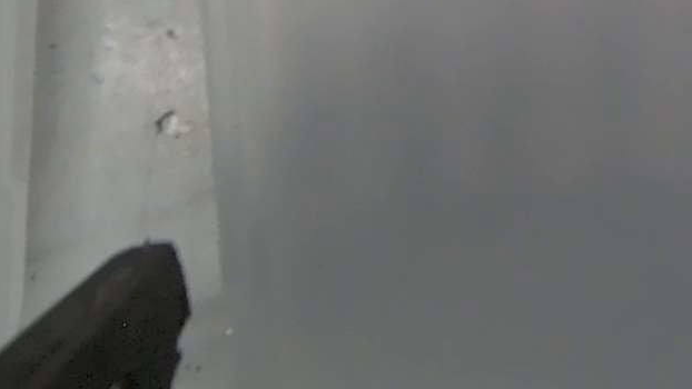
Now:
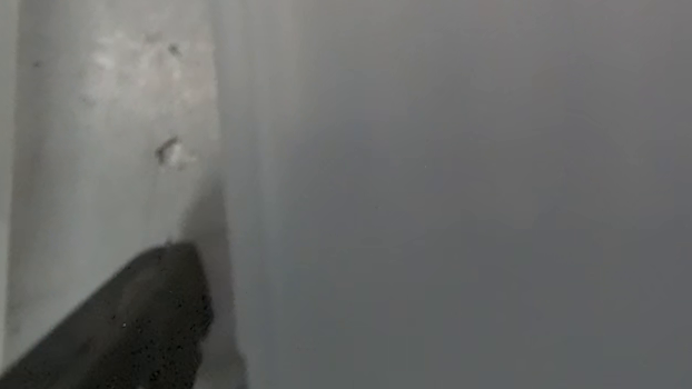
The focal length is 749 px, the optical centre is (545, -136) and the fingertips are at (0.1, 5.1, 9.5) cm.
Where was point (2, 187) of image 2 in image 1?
[23, 152]
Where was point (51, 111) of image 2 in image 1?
[65, 87]
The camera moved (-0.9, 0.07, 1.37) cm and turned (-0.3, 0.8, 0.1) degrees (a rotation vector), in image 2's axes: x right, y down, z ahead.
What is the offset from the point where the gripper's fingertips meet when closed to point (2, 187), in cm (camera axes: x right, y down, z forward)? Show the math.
Match in image 1: (23, 152)
Lens distortion: small
Without the rotation = (23, 152) rotated by (0.3, -0.8, -0.1) degrees = (9, 151)
Shift in y = 151 - 187 = -36 px
Pixels from centre = 151 - (-136) = 287 px
Depth = (focal length * move down - pixels from centre * move ahead) / shift = (749 * 0.07 - 287 * 1.37) / (-36) = (52.43 - 393.19) / (-36) = -340.76 / (-36) = 9.5 cm
Right of the camera: about -6.9 cm
Down from the camera: about 3.8 cm
From the fingertips = (right, down, depth) - fingertips = (-6.9, 3.8, 9.5) - (0.1, 5.1, 9.5) = (-7.0, -1.3, 0.0) cm
If I closed now, would that point be between the fingertips? no
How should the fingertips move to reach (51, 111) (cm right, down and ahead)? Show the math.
Match in image 1: (65, 87)
Lens distortion: small, but non-square pixels can throw off triangulation
Depth by eye: about 9.3 cm
Right of the camera: about -6.1 cm
Down from the camera: about 2.9 cm
From the fingertips = (right, down, depth) - fingertips = (-6.1, 2.9, 9.3) - (0.1, 5.1, 9.5) = (-6.2, -2.2, -0.2) cm
If I closed now, would that point be between the fingertips? no
